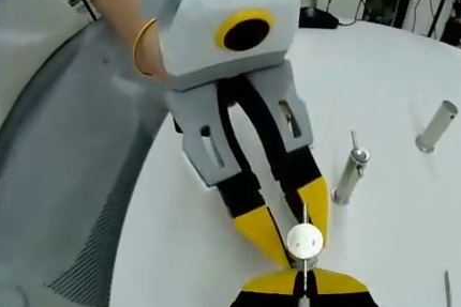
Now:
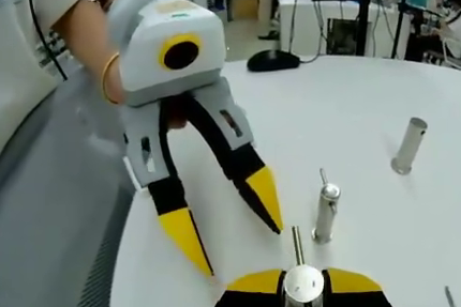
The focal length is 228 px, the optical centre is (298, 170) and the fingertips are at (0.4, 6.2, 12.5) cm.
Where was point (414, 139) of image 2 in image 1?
[443, 121]
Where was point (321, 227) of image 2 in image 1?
[342, 188]
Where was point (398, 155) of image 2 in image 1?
[424, 133]
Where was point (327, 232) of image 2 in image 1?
[347, 194]
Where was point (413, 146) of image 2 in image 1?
[440, 127]
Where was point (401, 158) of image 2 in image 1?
[426, 137]
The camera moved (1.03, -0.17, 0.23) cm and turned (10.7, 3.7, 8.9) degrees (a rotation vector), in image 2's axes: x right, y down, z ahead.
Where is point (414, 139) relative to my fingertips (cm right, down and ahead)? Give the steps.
In image 1: (443, 121)
Lens distortion: too large to triangulate
Depth ≈ 20.5 cm
Right of the camera ≈ 11.6 cm
Down from the camera ≈ -3.2 cm
From the fingertips = (right, down, depth) - fingertips = (11.6, -3.2, 20.5) - (0.4, 6.2, 12.5) = (11.2, -9.4, 8.0) cm
Between the fingers? no
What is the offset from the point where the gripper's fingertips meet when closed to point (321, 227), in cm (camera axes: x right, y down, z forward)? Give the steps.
In image 1: (342, 188)
Lens distortion: small
Without the rotation = (342, 188) rotated by (-10.7, -3.7, -8.9) degrees = (334, 225)
Shift in x = 334 - 321 = 13 px
Pixels from centre = 334 - 298 = 36 px
Depth = (focal length · move right - pixels from centre · move ahead) / shift = (228 · 1.03 - 36 · 0.23) / 13 = (234.84 - 8.28) / 13 = 226.56 / 13 = 17.4 cm
Right of the camera = (x - centre x) · depth / focal length = (321 - 298) · 17.4 / 228 = 1.8 cm
Down from the camera = (y - centre y) · depth / focal length = (227 - 170) · 17.4 / 228 = 4.3 cm
From the fingertips = (right, down, depth) - fingertips = (1.8, 4.3, 17.4) - (0.4, 6.2, 12.5) = (1.4, -1.9, 4.9) cm
Between the fingers? no
